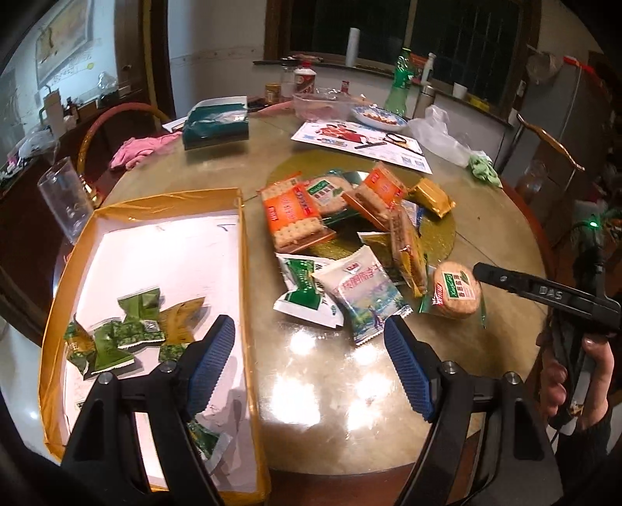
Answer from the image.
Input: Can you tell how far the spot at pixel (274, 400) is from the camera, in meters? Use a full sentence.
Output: The estimated depth of the spot at pixel (274, 400) from the camera is 0.194 m.
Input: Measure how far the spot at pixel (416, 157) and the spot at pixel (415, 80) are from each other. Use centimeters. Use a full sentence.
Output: The estimated distance from the spot at pixel (415, 80) to the spot at pixel (416, 157) is 118.6 cm.
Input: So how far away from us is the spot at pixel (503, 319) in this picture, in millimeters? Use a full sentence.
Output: The range from the camera to the spot at pixel (503, 319) is 259 mm.
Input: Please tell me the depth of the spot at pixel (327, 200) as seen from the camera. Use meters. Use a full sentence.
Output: From where the picture was taken, the spot at pixel (327, 200) is about 0.296 m away.
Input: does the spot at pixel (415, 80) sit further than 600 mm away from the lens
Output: yes
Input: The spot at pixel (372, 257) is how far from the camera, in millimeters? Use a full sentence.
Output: The spot at pixel (372, 257) lies at roughly 236 mm from the camera.
